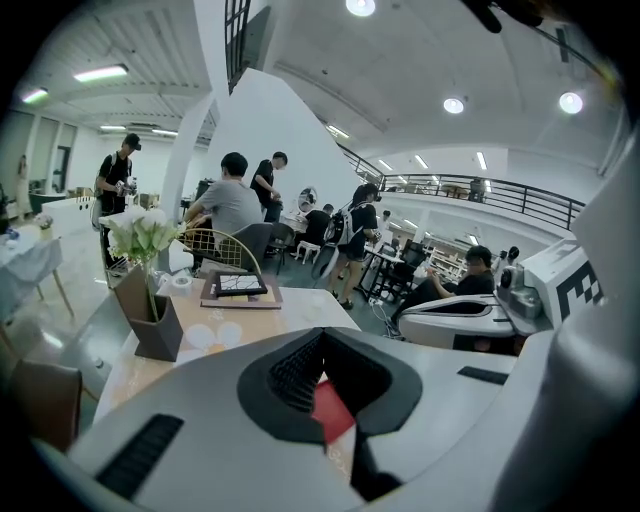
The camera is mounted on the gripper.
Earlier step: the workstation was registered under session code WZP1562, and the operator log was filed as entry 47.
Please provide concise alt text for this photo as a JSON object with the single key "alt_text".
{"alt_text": "Wide-angle view from a gripper over a table with white flowers, in a bright open room where several people are sitting and standing."}

What's the camera depth reading for the spot @ (240, 291), in meters? Roughly is fine. Leave out the unit.
0.4

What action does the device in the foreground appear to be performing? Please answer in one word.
Grasping

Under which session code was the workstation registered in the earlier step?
The workstation was registered under session code WZP1562.

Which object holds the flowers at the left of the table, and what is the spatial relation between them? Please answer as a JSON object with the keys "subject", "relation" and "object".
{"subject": "white flowers", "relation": "in", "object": "dark angular vase"}

